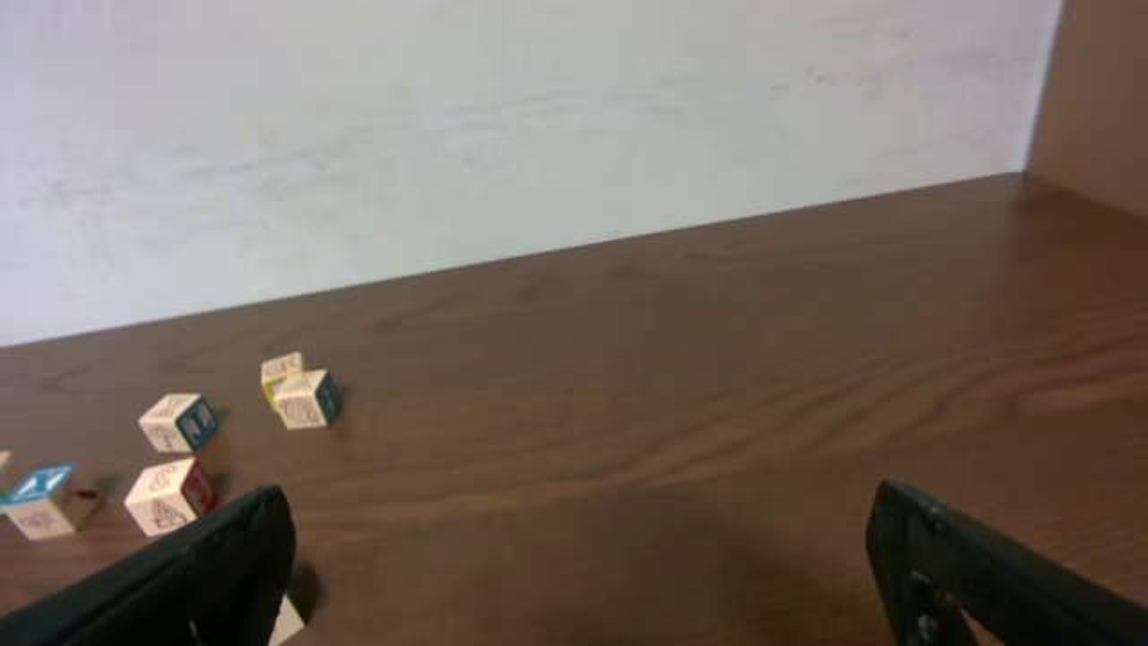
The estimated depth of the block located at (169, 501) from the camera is thirteen inches.
